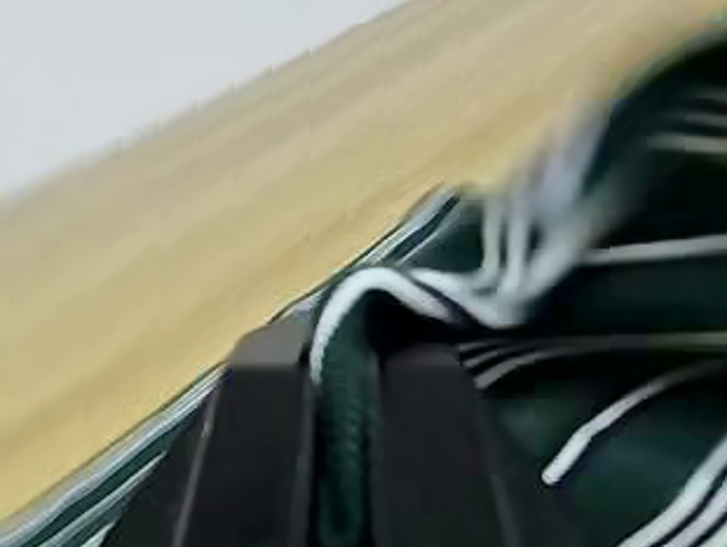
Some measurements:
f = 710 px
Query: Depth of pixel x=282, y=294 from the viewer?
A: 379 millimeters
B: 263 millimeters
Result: A
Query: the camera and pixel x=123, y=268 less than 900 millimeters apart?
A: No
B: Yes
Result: B
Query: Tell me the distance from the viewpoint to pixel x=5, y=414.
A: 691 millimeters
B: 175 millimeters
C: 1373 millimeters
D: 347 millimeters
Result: D
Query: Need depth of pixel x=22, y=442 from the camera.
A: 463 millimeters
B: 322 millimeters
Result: B
